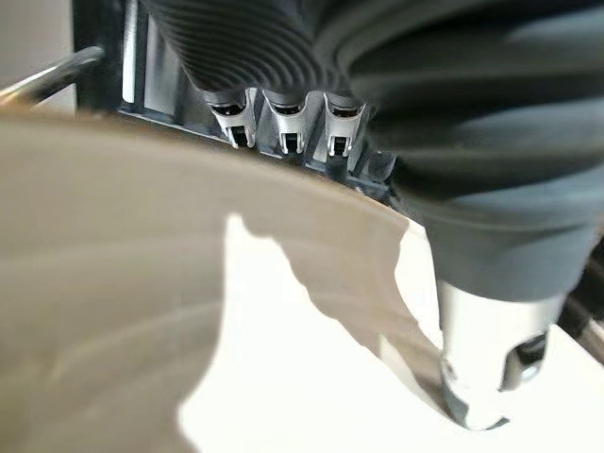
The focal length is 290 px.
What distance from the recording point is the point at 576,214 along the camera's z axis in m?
0.048

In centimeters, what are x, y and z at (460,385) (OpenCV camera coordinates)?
(4.5, 4.2, 8.8)

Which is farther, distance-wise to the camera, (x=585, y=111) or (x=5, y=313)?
(x=5, y=313)

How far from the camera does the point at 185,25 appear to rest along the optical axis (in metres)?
0.066

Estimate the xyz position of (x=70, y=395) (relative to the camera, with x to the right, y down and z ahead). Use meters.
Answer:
(-0.070, 0.045, 0.087)

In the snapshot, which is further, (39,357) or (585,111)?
(39,357)

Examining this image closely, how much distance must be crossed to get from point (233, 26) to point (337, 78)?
0.087 feet

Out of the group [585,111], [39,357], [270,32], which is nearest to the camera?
[585,111]

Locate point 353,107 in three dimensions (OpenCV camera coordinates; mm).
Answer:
(20, -62, 135)

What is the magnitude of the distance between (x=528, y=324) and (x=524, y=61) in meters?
0.054

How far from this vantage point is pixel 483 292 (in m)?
0.065

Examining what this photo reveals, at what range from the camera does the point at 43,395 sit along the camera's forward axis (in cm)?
8.5

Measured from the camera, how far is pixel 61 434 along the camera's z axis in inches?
3.18

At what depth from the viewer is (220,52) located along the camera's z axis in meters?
0.072

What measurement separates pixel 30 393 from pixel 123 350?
24 millimetres

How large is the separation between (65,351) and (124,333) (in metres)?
0.016

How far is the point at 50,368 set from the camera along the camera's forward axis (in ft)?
0.292

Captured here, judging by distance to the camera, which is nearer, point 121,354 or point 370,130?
point 370,130

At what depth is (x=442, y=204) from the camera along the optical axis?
0.057m

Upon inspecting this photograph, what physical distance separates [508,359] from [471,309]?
0.060 ft

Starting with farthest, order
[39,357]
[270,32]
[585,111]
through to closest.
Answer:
1. [39,357]
2. [270,32]
3. [585,111]

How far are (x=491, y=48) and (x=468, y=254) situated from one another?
0.038 metres

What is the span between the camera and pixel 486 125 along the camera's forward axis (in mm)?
46
